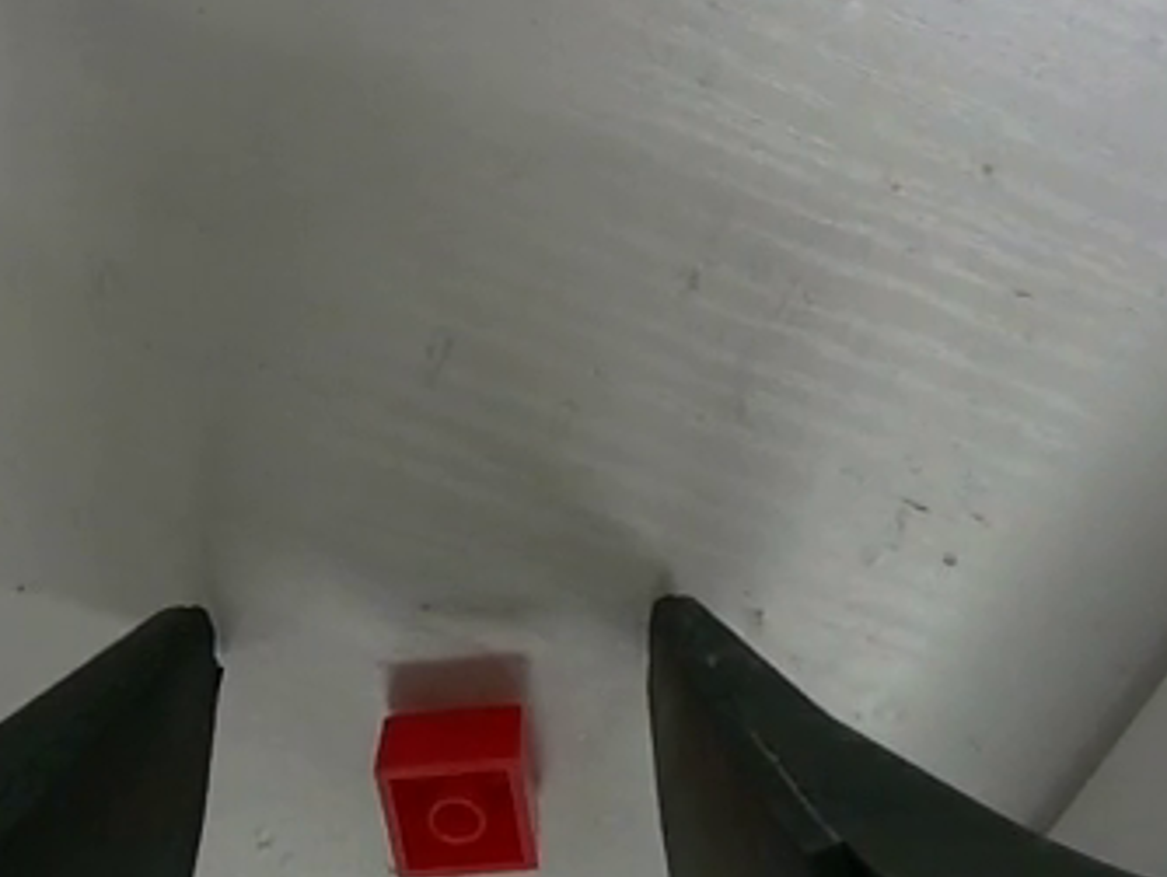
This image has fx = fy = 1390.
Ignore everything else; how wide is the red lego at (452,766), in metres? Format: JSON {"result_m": 0.016}
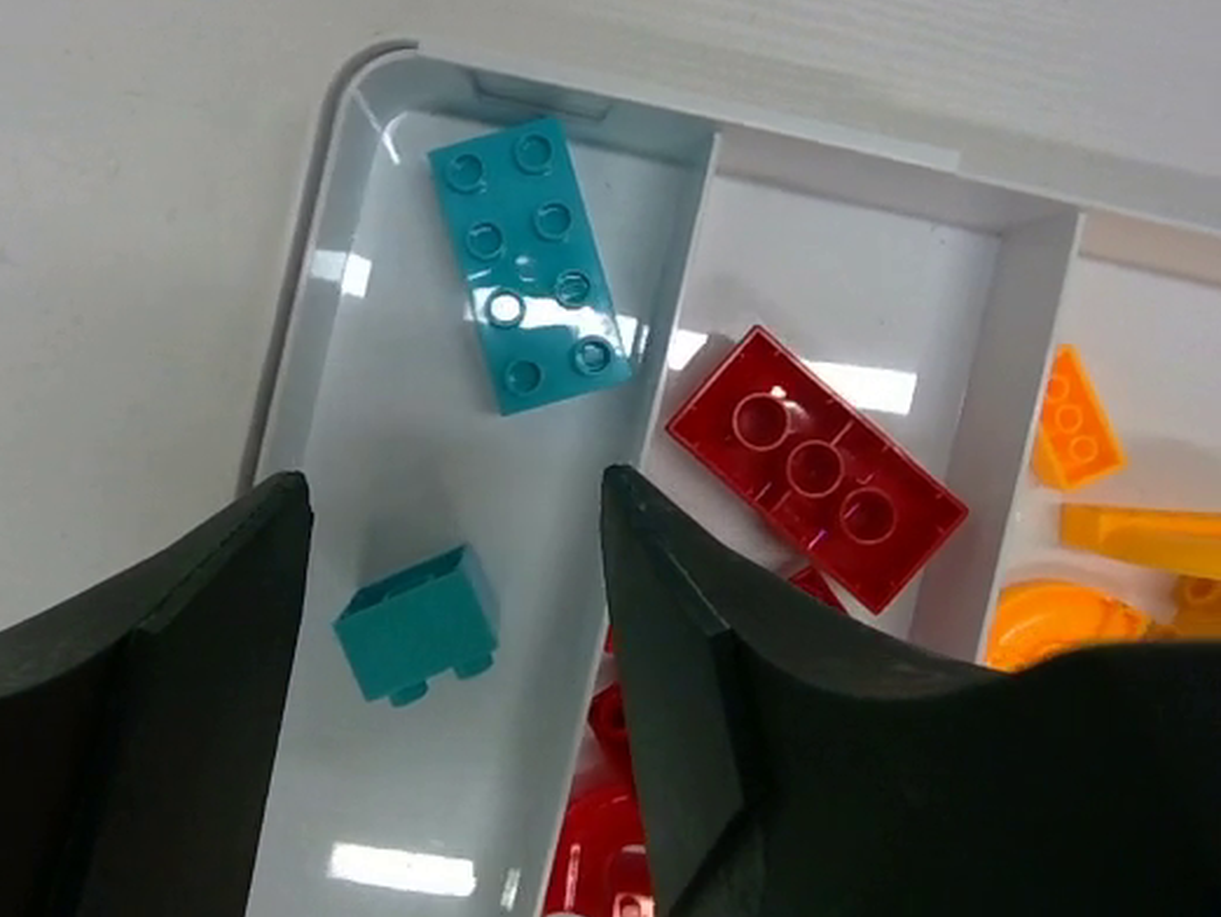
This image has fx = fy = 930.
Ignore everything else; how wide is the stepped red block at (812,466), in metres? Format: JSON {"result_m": 0.031}
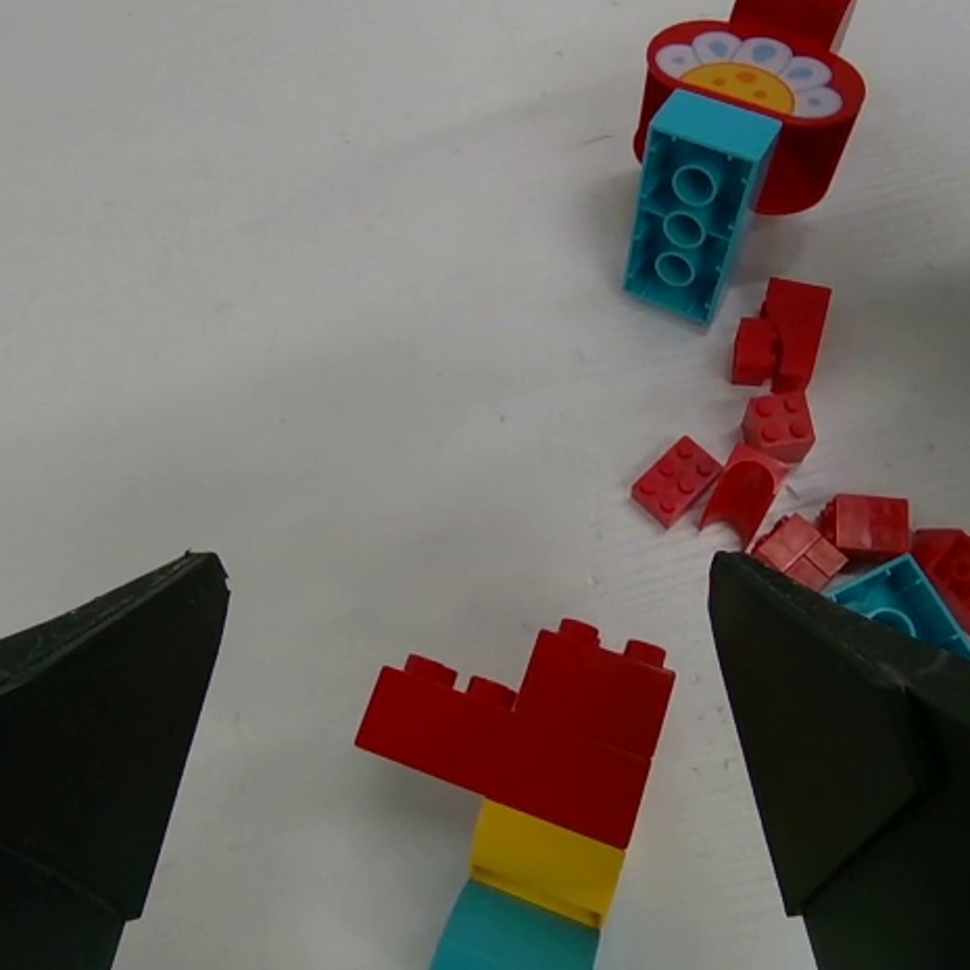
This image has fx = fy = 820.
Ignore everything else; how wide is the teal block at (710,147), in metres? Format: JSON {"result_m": 0.033}
